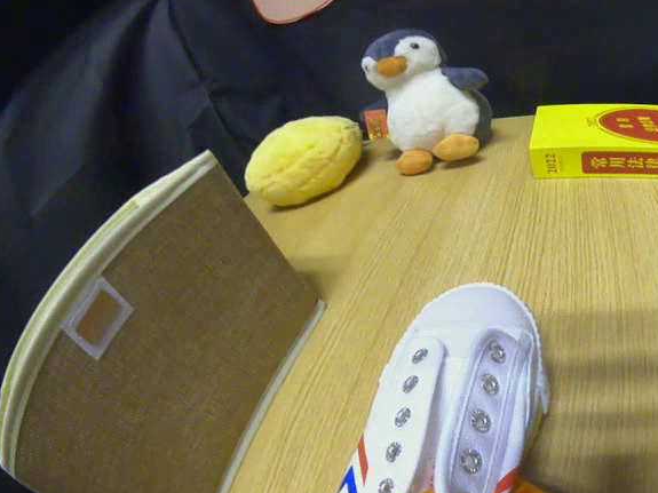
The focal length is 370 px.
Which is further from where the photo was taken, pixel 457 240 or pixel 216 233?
pixel 457 240

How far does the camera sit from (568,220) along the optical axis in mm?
265

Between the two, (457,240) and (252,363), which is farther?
(457,240)

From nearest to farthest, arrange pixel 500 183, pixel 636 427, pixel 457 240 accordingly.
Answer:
pixel 636 427 → pixel 457 240 → pixel 500 183

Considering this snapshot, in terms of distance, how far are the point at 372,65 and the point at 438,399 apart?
17.01 inches

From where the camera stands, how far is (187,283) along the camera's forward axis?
0.752ft

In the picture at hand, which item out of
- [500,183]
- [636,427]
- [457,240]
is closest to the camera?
[636,427]

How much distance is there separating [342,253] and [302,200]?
178 mm

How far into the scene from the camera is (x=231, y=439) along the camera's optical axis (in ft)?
0.75

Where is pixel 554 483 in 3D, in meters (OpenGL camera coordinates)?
(0.093, -0.122, -0.113)

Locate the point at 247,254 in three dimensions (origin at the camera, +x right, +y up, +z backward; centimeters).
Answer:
(-5.8, -0.4, -26.6)

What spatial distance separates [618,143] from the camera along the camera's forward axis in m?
0.27

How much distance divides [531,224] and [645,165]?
0.475 feet

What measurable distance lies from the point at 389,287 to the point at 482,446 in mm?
200

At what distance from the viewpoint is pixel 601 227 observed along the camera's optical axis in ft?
0.79

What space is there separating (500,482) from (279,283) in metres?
0.22

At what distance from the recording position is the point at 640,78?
40.5cm

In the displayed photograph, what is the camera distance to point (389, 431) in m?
0.12

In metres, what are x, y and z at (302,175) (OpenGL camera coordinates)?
(-0.040, 0.106, -0.490)

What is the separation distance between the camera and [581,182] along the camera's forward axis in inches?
11.89

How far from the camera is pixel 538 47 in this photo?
492 millimetres

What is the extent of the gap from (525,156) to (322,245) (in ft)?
0.86
